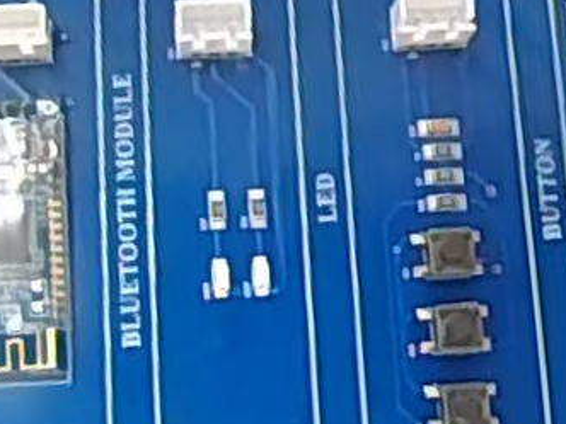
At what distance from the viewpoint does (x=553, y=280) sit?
0.167 metres

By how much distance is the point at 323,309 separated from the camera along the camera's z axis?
0.164m

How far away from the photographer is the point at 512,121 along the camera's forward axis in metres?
0.170

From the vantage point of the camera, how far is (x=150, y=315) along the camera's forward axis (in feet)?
0.530

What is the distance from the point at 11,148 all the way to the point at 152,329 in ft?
0.101

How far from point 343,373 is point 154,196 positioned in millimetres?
35

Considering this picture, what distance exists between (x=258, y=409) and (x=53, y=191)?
0.040 metres

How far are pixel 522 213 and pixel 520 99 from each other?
0.65 inches

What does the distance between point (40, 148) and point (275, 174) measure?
0.032 metres

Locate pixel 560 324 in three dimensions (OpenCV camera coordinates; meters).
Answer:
(0.038, 0.015, 0.166)

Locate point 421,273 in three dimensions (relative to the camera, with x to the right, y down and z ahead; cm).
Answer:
(1.9, 0.8, 16.5)

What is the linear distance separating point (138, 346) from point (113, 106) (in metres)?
0.034

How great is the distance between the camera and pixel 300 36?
17.1 cm

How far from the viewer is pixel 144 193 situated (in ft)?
0.541

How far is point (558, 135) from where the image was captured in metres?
0.171

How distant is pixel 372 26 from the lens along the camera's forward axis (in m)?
0.172

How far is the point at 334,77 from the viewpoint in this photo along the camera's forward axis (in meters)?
0.171

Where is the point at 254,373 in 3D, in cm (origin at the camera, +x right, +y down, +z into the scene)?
(-0.4, 2.2, 16.2)
